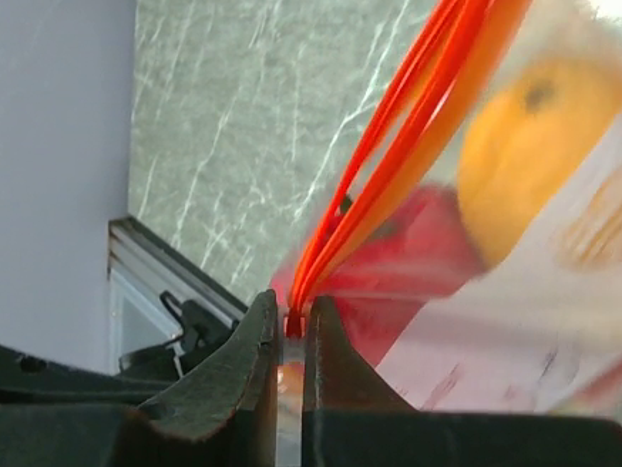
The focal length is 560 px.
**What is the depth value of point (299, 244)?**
Approx. 50.5 cm.

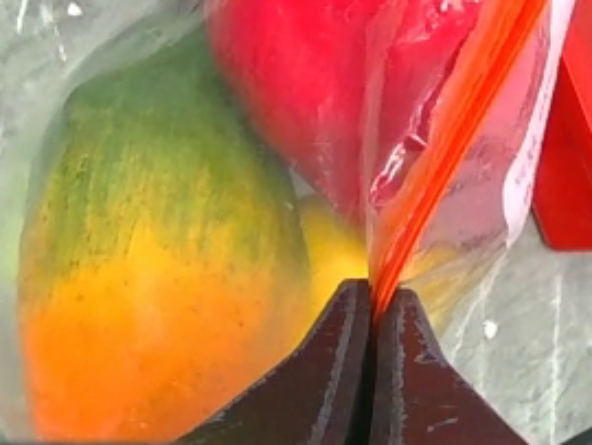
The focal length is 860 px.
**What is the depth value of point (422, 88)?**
Approx. 14.6 cm.

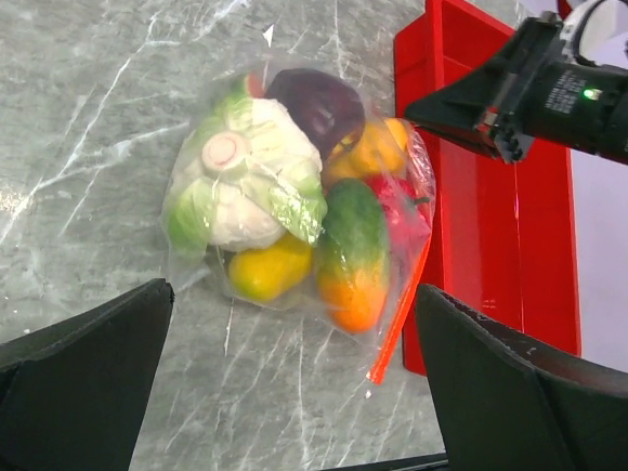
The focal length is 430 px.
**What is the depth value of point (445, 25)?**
Approx. 50.3 cm.

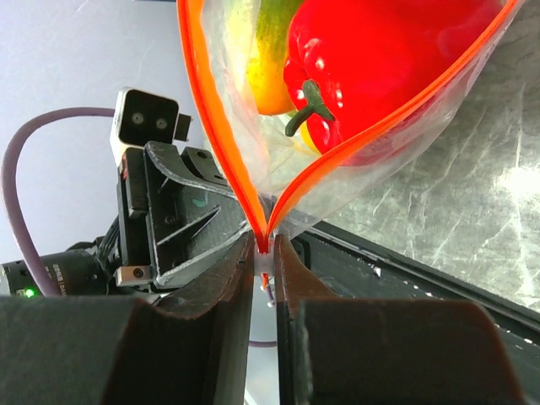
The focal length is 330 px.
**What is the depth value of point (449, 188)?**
Approx. 25.7 cm.

